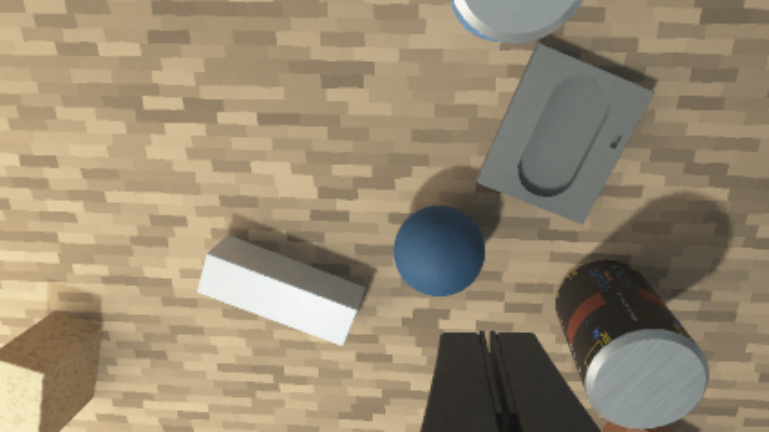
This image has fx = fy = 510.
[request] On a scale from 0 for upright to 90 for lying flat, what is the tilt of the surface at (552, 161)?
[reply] About 90°
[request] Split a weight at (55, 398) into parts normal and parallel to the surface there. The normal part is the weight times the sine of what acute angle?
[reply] About 0°
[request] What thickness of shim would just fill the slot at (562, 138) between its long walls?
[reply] About 4.3 centimeters
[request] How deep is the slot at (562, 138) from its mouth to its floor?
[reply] About 0.8 centimeters
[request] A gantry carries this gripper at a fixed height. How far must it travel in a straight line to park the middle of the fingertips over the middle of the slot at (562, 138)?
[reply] About 7.2 centimeters
